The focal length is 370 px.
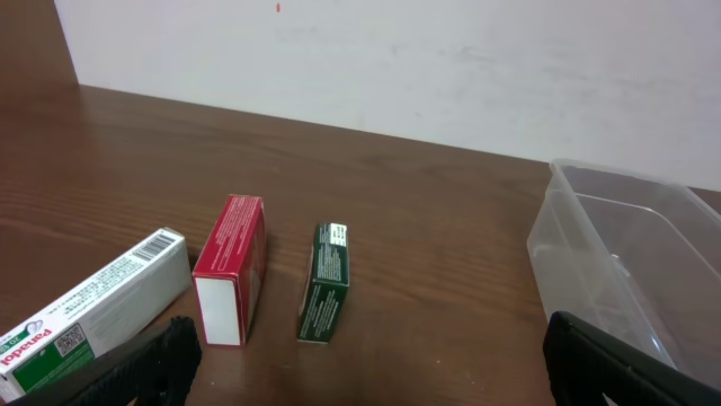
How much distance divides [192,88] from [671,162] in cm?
78.3

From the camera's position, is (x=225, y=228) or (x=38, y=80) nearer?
(x=225, y=228)

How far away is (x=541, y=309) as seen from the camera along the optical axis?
12.94 inches

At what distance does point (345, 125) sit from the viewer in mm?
608

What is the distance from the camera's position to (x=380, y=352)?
0.894 feet

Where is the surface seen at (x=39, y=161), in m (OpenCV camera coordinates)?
(-0.374, -0.049, 0.418)

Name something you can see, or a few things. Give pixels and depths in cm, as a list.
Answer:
- plain off-white wall (473,68): 53.2 cm

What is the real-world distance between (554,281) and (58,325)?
357 millimetres

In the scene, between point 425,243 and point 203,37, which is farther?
point 203,37

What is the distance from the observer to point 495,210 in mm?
459

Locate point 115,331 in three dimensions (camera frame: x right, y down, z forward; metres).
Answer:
(-0.161, 0.082, 0.235)

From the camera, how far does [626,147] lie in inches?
22.29

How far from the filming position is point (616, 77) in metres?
0.514

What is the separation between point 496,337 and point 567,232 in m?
0.108

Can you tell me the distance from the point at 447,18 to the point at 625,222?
13.39 inches

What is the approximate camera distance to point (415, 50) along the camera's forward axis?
0.528 m

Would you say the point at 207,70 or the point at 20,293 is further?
the point at 207,70

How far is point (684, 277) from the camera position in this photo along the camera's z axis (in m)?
0.313
